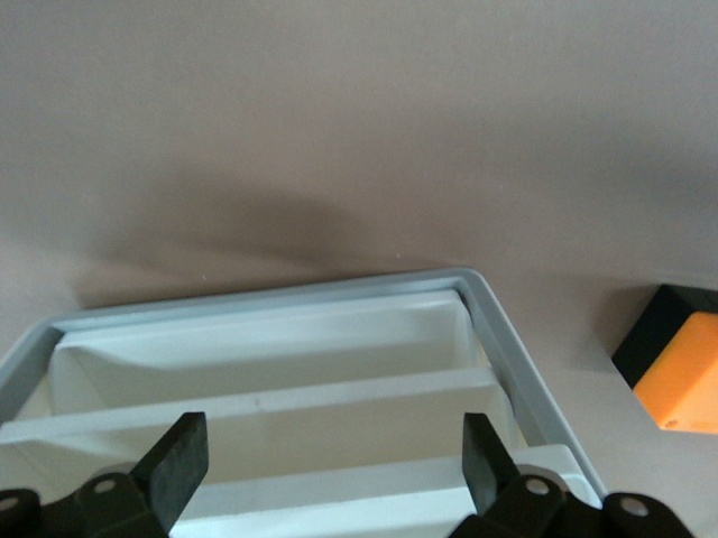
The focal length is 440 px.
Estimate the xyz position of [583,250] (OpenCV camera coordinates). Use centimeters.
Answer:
(14.3, -1.5, 28.0)

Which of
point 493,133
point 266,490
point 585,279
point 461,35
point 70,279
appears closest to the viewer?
point 266,490

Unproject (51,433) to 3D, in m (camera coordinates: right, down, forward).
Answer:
(-0.150, 0.077, 0.208)

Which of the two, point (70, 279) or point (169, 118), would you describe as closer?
point (169, 118)

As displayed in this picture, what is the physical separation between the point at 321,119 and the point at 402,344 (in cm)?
14.9

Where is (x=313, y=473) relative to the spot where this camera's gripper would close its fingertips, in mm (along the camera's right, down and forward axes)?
(-8, 14, 1)

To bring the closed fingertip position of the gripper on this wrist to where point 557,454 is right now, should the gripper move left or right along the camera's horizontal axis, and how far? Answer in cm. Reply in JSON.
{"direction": "right", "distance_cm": 8.5}

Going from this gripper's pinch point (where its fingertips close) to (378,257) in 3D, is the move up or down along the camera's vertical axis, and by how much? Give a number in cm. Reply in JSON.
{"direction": "up", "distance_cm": 7.3}

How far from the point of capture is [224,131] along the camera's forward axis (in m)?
0.226

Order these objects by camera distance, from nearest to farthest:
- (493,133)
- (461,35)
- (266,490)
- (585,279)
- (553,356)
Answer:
1. (266,490)
2. (461,35)
3. (493,133)
4. (585,279)
5. (553,356)

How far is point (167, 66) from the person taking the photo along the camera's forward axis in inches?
8.17

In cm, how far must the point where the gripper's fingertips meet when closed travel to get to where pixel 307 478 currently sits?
1.9

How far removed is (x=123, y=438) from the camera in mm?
213

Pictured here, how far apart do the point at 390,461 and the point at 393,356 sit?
0.233ft

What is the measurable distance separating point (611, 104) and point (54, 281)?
34.4 cm

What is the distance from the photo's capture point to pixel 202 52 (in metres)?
0.205

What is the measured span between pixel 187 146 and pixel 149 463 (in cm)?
16.8

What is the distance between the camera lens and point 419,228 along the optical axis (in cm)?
26.5

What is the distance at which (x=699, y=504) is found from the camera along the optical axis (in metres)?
0.474

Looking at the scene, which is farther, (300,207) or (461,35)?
(300,207)

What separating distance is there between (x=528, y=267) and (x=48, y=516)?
0.875 feet

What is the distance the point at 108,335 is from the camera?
269 millimetres

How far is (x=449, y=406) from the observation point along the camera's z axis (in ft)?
0.719

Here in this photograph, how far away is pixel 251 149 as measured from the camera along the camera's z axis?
233 mm

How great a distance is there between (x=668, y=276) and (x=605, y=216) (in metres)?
0.076

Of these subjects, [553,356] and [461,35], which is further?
[553,356]

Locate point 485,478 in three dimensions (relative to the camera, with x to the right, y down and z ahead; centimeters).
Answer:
(3.5, 5.9, 12.4)
